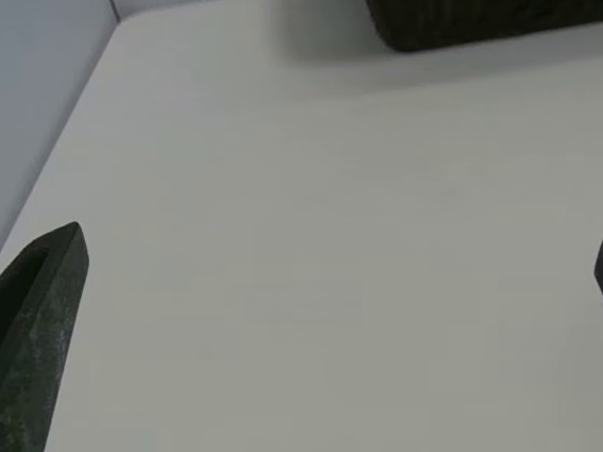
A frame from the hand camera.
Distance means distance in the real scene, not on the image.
The straight-line distance between the spot at (x=44, y=363) and the spot at (x=486, y=371) is 231mm.
The spot at (x=179, y=57) lies at roughly 600mm from the camera.
The 3D distance between the spot at (x=328, y=285) and the spot at (x=492, y=107) comes to 179mm.
The spot at (x=91, y=162) sits 495mm from the camera.
The z-distance from the camera to the spot at (x=328, y=285) is 350mm.
